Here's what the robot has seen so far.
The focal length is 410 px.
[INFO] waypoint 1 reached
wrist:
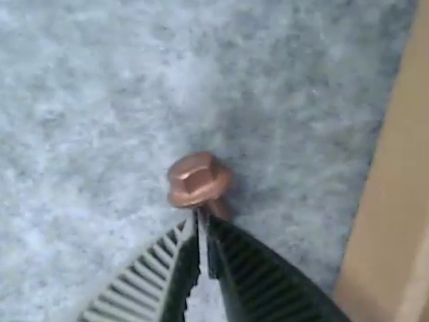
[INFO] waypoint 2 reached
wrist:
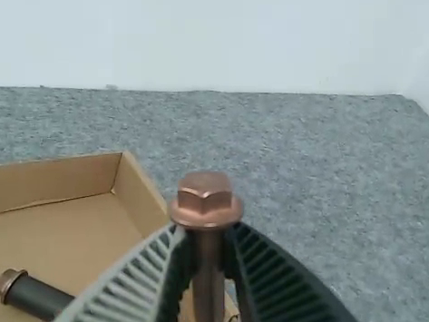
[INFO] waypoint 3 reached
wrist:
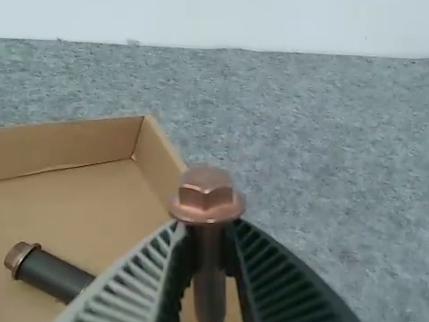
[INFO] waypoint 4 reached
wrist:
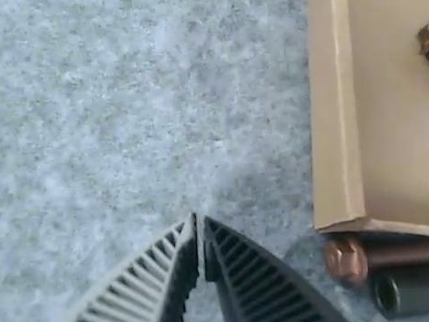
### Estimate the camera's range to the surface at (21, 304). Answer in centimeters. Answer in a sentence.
The range from the camera to the surface at (21, 304) is 15.1 centimetres.

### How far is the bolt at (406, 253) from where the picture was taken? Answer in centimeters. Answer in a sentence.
In this image, the depth of the bolt at (406, 253) is roughly 14.6 centimetres.

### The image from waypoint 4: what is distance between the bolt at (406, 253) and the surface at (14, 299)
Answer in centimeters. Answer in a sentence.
The actual distance between the bolt at (406, 253) and the surface at (14, 299) is close to 14.4 centimetres.

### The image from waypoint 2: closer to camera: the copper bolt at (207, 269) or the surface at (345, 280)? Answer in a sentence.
Looking at the copper bolt at (207, 269) and the surface at (345, 280), the camera sits closer to the copper bolt at (207, 269).

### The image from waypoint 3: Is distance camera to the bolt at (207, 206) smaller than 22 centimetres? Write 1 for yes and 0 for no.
1

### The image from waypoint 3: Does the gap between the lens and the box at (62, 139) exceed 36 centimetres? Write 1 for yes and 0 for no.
0

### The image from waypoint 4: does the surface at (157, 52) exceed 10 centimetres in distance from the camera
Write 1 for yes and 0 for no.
1

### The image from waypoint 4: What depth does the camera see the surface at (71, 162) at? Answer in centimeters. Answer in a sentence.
The camera is separated from the surface at (71, 162) by 16.3 centimetres.

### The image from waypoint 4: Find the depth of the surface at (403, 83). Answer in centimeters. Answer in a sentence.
Looking through the camera, the surface at (403, 83) is about 17.3 centimetres away.

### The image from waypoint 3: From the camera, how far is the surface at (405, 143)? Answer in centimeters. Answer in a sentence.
In camera coordinates, the surface at (405, 143) has a depth of 43.8 centimetres.

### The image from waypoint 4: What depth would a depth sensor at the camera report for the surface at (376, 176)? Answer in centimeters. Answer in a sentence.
The surface at (376, 176) is at a depth of 16.2 centimetres.

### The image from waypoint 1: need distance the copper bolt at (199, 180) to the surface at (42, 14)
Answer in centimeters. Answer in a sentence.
Measured in 3D, the distance from the copper bolt at (199, 180) to the surface at (42, 14) is 6.1 centimetres.

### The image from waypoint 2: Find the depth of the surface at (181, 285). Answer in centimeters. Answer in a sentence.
Along the camera's viewing axis, the surface at (181, 285) is 10.5 centimetres out.

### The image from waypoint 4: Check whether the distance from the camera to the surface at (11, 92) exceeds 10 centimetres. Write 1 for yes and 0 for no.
1

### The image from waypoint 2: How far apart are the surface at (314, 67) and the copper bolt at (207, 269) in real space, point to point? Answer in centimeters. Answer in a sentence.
Going straight from the surface at (314, 67) to the copper bolt at (207, 269) covers 53.0 centimetres.

